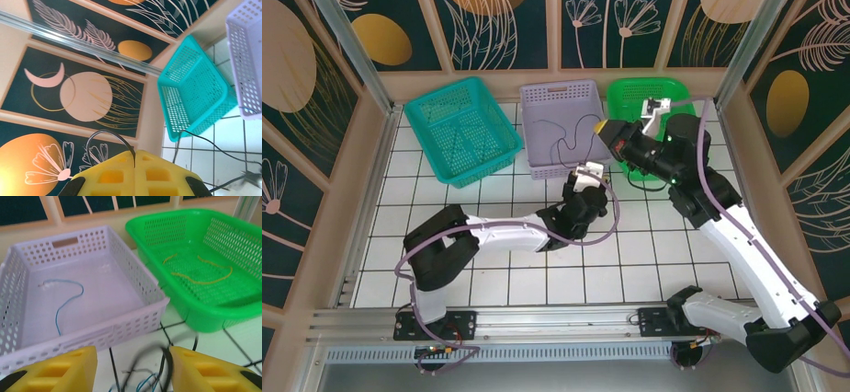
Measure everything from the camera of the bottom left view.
Q: Depth of the green basket at 213,316 from the viewer?
[A] 14 centimetres
[B] 19 centimetres
A: B
Q: How far does the camera sit from pixel 48,294?
[A] 23 centimetres
[B] 14 centimetres
[C] 9 centimetres
[D] 37 centimetres
A: D
Q: How far is pixel 85,214 away from the green basket at 213,316?
[A] 12 centimetres
[B] 42 centimetres
[C] 27 centimetres
[D] 18 centimetres
A: B
Q: Looking at this photo, what's the depth of the lilac basket at 102,333?
[A] 126 centimetres
[B] 71 centimetres
[C] 40 centimetres
[D] 23 centimetres
A: D
Q: Estimate the camera's range to pixel 249,250.
[A] 72 centimetres
[B] 142 centimetres
[C] 36 centimetres
[D] 18 centimetres
A: C
Q: What distance is pixel 236,353 from the camera at?
[A] 36 centimetres
[B] 25 centimetres
A: B
Q: Nearer to camera: pixel 62,214, or pixel 180,305?
[A] pixel 180,305
[B] pixel 62,214
A: A
